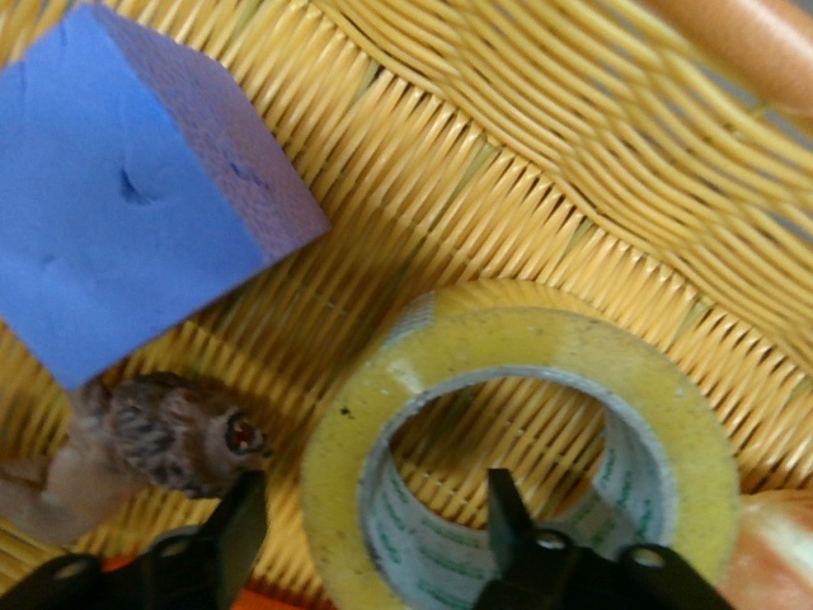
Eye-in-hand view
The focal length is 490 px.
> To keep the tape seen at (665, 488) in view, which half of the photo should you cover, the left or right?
left
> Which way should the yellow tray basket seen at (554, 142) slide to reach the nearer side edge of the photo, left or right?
right
